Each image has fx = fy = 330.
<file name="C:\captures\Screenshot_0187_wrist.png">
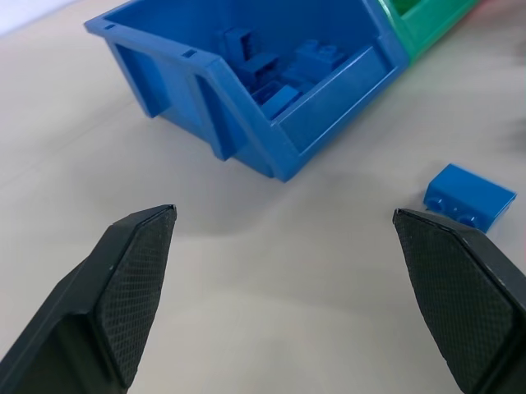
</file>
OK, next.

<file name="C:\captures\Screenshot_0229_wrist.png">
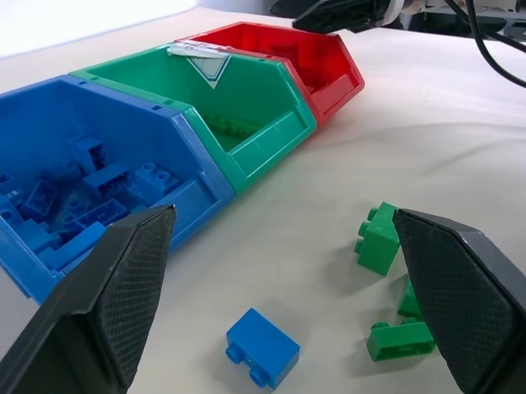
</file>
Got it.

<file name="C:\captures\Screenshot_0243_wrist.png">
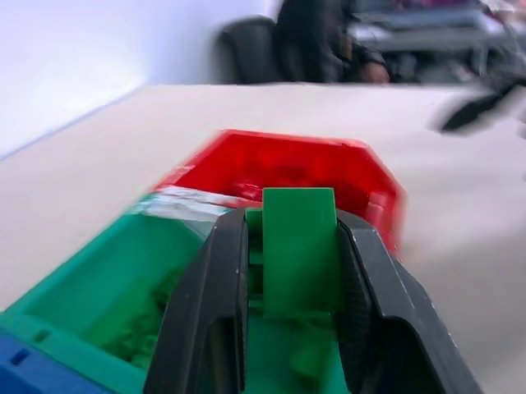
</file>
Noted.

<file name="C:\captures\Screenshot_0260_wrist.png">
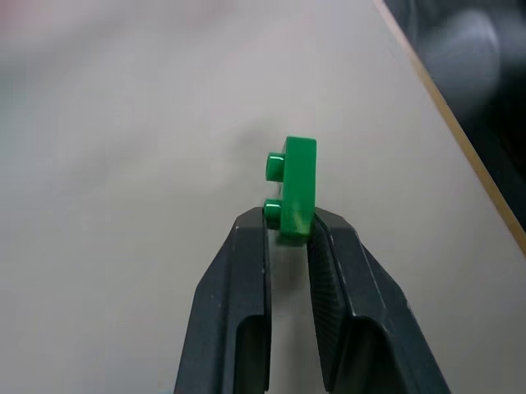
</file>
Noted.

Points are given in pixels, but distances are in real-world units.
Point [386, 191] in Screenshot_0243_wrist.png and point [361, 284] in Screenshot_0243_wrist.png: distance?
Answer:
About 0.232 meters.
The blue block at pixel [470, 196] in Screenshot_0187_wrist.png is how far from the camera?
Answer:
Approximately 0.150 meters.
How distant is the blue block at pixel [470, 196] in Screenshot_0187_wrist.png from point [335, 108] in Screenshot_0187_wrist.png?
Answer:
Estimated: 0.081 meters.
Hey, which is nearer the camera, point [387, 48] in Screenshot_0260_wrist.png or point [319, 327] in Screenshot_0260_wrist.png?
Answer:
Point [319, 327] in Screenshot_0260_wrist.png, it seems.
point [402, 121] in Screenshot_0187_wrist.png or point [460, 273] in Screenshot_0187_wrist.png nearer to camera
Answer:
Point [460, 273] in Screenshot_0187_wrist.png, I think.
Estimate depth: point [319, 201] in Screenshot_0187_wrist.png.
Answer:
Roughly 0.177 meters from the viewpoint.
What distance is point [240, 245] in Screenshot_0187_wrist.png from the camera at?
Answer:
0.167 meters, roughly.
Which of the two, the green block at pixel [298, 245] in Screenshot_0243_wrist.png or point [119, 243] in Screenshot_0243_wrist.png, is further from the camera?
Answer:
Point [119, 243] in Screenshot_0243_wrist.png is the more distant one.
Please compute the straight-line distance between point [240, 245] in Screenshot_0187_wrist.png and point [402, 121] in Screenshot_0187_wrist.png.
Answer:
My estimate is 0.130 meters.
